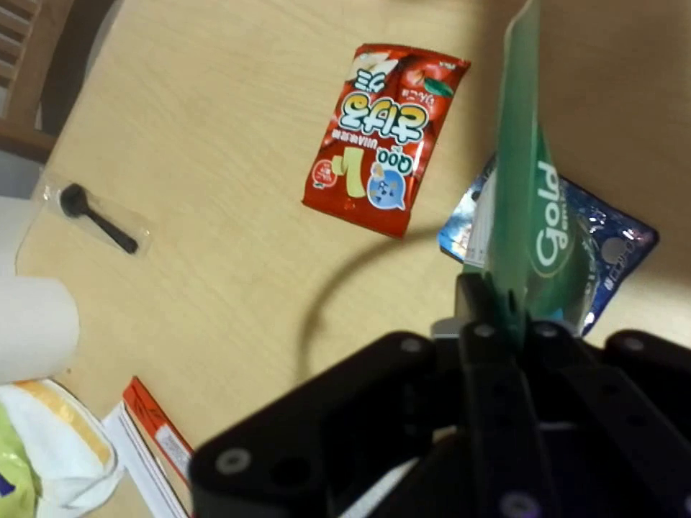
Comparing how far the blue packet near (612, 226) and the red packet near (386, 141) are from the camera, the farther is the red packet.
Comparing how far the surface at (617, 125) and the surface at (315, 157) are from the camera, the farther is the surface at (315, 157).
Comparing how far the surface at (340, 94) and the surface at (142, 248) are from the camera, the farther is the surface at (142, 248).
Comparing how far the surface at (510, 187) and the surface at (271, 485) are from the camera, the farther is the surface at (510, 187).
